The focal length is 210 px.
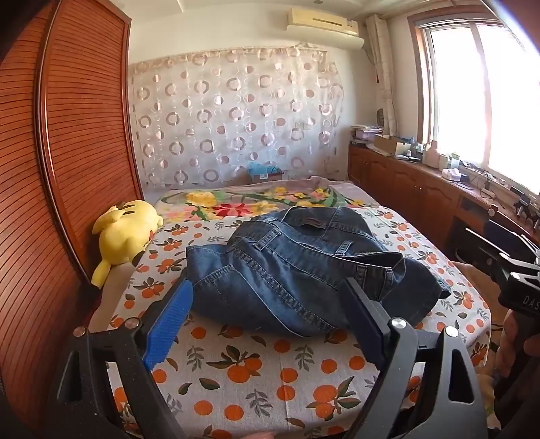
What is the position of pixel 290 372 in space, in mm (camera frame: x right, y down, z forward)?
(29, 167, 193)

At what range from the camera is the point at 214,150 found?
194.2 cm

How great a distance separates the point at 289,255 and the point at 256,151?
1.92 m

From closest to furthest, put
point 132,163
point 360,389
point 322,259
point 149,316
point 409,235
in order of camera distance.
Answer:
1. point 149,316
2. point 360,389
3. point 322,259
4. point 409,235
5. point 132,163

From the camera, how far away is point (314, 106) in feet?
6.11

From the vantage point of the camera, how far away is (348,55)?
161.0 cm

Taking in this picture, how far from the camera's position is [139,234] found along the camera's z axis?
25.48 inches

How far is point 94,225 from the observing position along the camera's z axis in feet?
1.98

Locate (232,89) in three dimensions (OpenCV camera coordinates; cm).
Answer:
(-31.9, -132.0, 168.2)

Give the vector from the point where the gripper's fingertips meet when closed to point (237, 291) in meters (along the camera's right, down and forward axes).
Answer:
(-0.032, 0.041, 0.100)

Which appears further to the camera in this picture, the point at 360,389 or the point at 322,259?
the point at 322,259

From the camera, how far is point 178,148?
1856 millimetres

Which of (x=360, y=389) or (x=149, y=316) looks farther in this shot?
(x=360, y=389)

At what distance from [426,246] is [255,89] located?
1981 millimetres

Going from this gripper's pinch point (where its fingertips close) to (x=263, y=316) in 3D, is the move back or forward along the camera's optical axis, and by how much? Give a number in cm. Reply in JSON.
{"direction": "forward", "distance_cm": 8.7}

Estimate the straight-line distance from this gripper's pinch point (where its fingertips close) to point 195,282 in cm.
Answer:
14.4

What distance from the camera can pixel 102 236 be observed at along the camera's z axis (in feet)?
1.89

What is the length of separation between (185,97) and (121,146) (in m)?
1.10

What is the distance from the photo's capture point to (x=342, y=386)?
0.17 metres

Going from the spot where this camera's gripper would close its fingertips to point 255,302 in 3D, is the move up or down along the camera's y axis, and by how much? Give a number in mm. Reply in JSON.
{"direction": "down", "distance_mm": 51}

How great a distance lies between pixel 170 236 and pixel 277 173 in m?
1.69

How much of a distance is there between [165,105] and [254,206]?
1486mm

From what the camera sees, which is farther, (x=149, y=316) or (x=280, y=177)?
(x=280, y=177)

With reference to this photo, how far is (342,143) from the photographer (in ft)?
6.79

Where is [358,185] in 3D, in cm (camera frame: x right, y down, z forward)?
(100.8, -43.2, 204.6)

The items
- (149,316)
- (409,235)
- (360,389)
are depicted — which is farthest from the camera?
(409,235)

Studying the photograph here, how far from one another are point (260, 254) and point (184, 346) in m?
0.16
